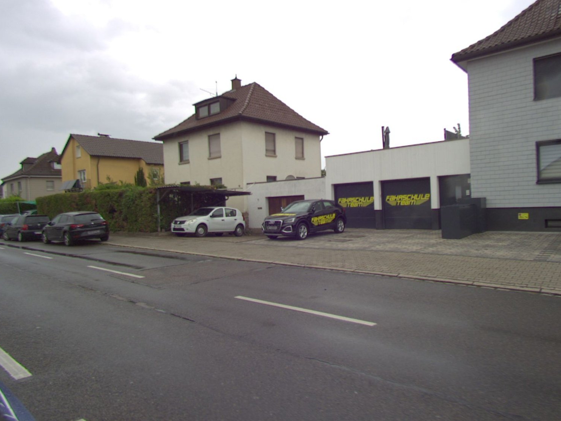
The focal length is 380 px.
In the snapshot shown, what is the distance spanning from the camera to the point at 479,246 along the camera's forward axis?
34.0ft

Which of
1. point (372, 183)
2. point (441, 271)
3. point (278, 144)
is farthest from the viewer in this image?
point (278, 144)

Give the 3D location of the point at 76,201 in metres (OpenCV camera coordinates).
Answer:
(-12.91, -0.56, 24.64)

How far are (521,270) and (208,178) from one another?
68.0ft

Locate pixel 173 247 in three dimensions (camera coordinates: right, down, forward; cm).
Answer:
(-408, 140, 1476)

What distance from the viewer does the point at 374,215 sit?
17701 mm

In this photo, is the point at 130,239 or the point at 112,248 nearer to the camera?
the point at 112,248

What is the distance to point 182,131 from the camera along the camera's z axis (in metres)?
26.7

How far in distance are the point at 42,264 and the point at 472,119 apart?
50.4 ft

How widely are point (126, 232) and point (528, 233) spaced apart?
1877 cm

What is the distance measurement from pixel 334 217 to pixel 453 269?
27.2ft

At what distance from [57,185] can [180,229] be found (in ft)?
151

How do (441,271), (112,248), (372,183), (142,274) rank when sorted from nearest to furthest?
(441,271), (112,248), (372,183), (142,274)

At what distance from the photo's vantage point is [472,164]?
1405cm

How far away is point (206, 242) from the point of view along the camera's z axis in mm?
15871

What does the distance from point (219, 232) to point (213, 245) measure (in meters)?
4.29

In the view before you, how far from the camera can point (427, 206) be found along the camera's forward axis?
52.5ft

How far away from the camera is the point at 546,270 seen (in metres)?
7.16

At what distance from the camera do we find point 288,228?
14.1 m

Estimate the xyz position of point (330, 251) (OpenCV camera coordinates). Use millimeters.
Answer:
(1535, 1208, 11497)

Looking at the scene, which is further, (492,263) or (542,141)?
(542,141)

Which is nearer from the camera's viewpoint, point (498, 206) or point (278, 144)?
point (498, 206)

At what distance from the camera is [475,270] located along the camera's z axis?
758 centimetres
